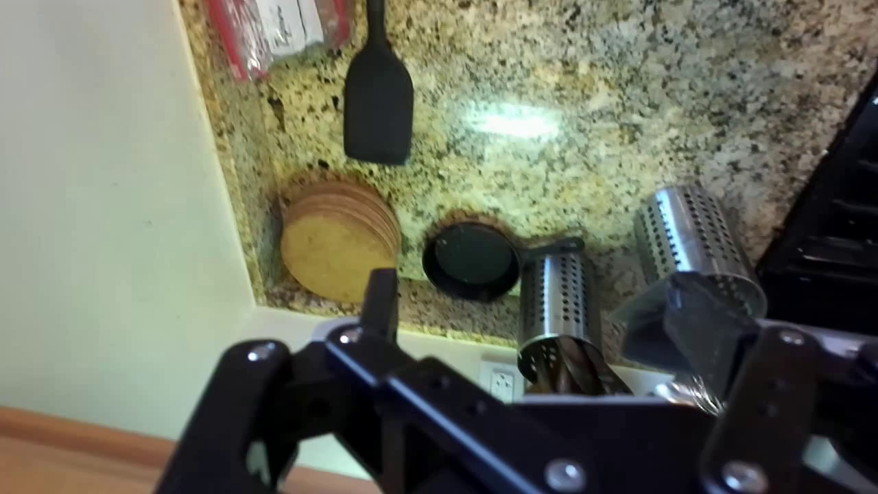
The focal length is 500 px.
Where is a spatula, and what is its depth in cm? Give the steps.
Position in the image: (377, 106)
Opposite edges: (344, 83), (412, 83)
Size in the image = 412 − 344 = 68 px
Actual size ≈ 9.3 cm
Depth = focal length × actual size / size in the image = 500 × 9.3 / 68 = 68.4 cm
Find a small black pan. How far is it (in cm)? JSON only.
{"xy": [473, 261], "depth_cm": 83.3}
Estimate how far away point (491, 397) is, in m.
0.089
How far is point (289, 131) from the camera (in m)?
0.745
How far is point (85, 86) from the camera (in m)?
0.447
